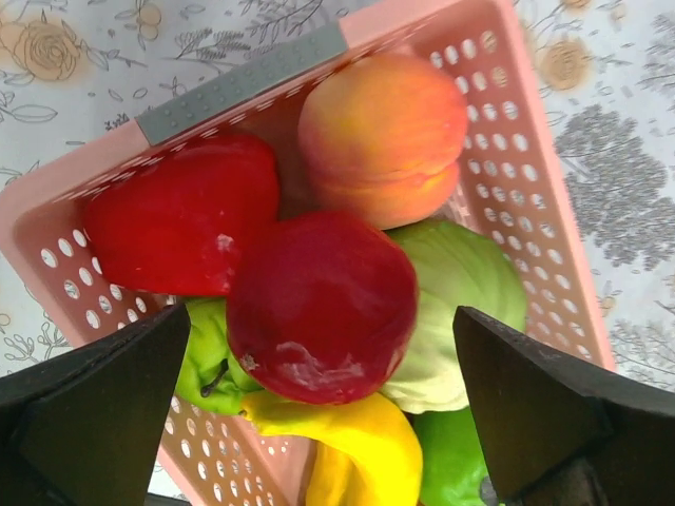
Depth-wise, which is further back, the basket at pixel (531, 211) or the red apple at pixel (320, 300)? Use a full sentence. Between the basket at pixel (531, 211) and the red apple at pixel (320, 300), the object deeper in the scene is the basket.
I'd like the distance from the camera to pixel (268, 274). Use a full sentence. In this image, the depth of pixel (268, 274) is roughly 0.144 m.
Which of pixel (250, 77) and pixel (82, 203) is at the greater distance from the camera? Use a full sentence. Comparing how far pixel (250, 77) and pixel (82, 203) are from the camera, the farther is pixel (82, 203).
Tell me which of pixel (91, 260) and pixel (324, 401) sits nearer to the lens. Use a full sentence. Comparing how far pixel (91, 260) and pixel (324, 401) are from the camera, the nearer is pixel (324, 401).
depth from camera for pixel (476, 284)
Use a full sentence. Seen from the camera, pixel (476, 284) lies at a depth of 0.207 m.
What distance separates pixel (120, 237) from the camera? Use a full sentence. In camera coordinates, pixel (120, 237) has a depth of 0.187 m.
